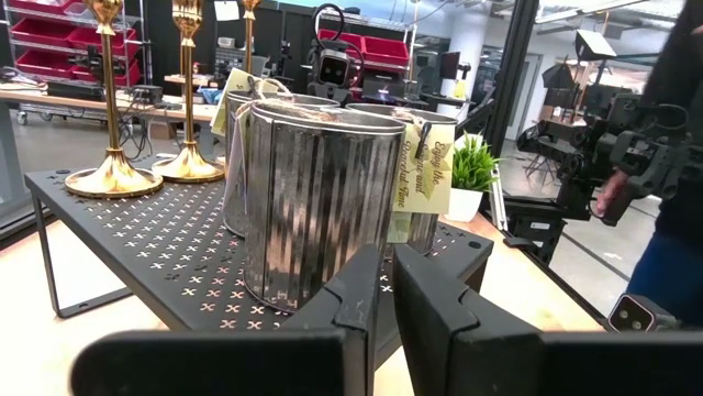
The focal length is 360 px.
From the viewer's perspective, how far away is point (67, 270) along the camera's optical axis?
15.33 inches

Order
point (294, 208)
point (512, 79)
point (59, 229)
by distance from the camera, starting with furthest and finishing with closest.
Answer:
point (512, 79)
point (59, 229)
point (294, 208)

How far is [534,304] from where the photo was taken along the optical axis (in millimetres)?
461

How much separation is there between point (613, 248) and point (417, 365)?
3.565m

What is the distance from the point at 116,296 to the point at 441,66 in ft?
13.723

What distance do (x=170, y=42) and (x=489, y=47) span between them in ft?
12.053

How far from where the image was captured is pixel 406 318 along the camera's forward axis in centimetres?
8.6

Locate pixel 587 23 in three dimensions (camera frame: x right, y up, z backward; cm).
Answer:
(257.8, 196.6, -389.7)

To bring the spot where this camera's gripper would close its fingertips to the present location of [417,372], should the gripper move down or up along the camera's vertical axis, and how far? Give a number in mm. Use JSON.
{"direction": "down", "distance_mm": 20}

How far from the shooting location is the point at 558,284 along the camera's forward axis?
1.727 ft

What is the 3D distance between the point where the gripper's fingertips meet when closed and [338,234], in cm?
5.4

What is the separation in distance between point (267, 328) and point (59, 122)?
5148mm

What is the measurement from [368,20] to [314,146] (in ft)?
13.537

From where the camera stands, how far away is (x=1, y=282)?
0.362 m

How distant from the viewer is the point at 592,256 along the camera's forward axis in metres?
2.740

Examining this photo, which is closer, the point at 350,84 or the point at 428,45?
the point at 350,84

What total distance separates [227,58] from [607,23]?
4.252 m

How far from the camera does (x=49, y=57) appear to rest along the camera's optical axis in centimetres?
359.7

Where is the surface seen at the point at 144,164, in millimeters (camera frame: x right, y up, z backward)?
(-196, 34, -329)

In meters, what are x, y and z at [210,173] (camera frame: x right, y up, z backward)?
(-0.132, 0.026, -0.324)

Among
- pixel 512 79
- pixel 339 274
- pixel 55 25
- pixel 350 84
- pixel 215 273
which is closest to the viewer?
pixel 339 274

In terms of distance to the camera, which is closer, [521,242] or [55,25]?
[521,242]

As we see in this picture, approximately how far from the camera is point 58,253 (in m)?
0.415

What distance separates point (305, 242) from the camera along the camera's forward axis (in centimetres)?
16.1

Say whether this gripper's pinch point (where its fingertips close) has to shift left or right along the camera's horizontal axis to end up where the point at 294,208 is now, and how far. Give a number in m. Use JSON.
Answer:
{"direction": "left", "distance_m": 0.036}

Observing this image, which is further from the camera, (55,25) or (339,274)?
(55,25)

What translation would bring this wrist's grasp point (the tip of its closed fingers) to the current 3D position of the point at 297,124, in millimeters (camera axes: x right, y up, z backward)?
(-34, 50, -36)
